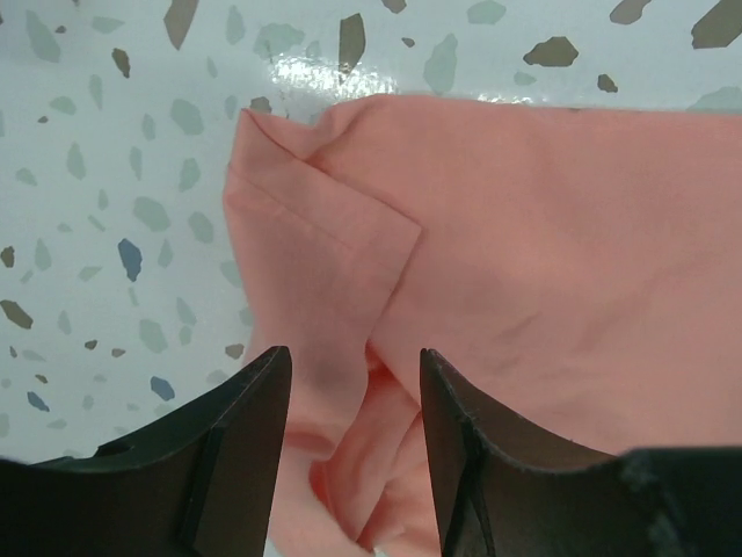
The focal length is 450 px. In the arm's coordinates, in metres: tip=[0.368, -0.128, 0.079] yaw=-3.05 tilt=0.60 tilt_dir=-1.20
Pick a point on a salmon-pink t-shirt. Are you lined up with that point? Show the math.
Salmon-pink t-shirt: at (554, 248)
Spot straight below the gripper: (380, 307)
Error right in the image ~ 0.073 m
Error up in the image ~ 0.026 m
Image right, in the arm's axes = (cos(yaw), sin(yaw)) = (cos(-3.05), sin(-3.05)) = (-0.996, -0.091)
Image up, in the arm's axes = (-sin(yaw), cos(yaw)) = (0.091, -0.996)
Move = error right * image right + error up * image up = 0.073 * (-0.996, -0.091) + 0.026 * (0.091, -0.996) = (-0.070, -0.033) m
Target = tip + move = (0.368, -0.128) + (-0.070, -0.033) = (0.298, -0.161) m
Distance to move = sqrt((-0.070)**2 + (-0.033)**2) = 0.077 m
Lined up (within 0.02 m)? 0.077 >= 0.02, so no
